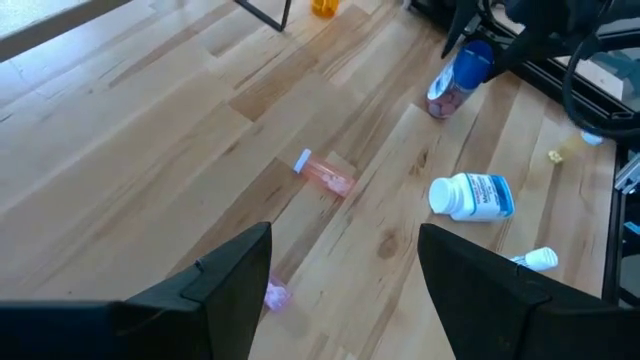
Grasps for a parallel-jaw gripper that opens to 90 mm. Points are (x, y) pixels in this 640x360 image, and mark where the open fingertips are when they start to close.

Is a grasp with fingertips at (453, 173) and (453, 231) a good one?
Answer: Yes

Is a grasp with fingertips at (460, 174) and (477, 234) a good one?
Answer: Yes

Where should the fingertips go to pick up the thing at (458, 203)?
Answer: [[446, 174], [472, 233]]

